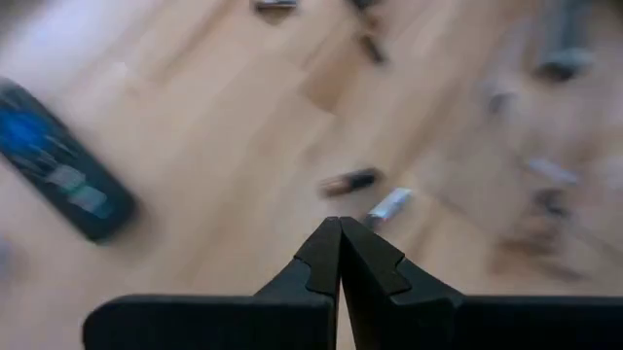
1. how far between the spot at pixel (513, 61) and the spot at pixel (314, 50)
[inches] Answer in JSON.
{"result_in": 8.8}
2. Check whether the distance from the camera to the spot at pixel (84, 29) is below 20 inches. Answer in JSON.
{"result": true}
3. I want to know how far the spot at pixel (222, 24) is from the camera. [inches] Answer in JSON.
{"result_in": 11.5}
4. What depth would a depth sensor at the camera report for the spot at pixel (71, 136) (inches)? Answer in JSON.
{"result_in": 9.1}
